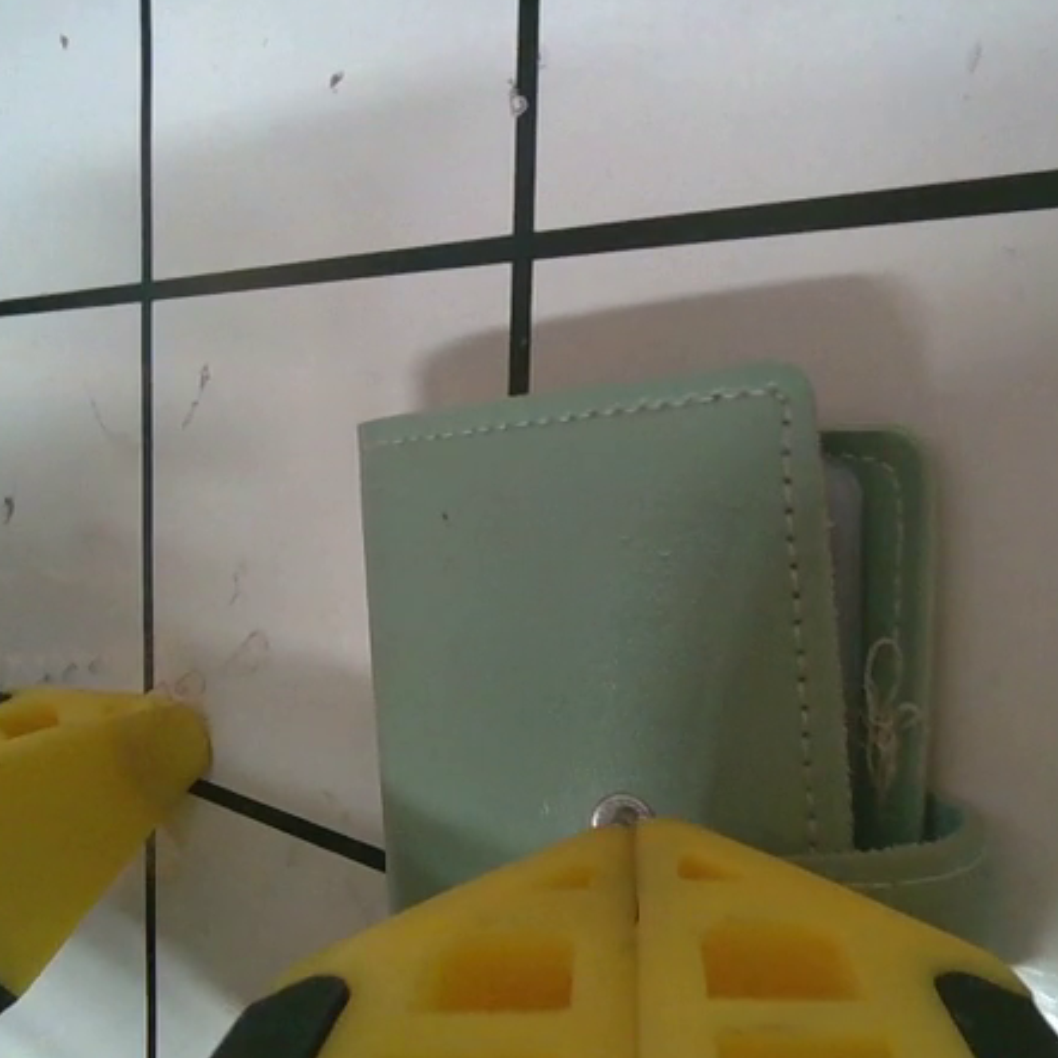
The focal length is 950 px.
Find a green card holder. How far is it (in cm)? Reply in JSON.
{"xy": [602, 575], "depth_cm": 10.6}
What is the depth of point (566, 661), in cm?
10.9
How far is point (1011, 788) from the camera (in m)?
0.103
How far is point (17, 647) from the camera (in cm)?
23.2
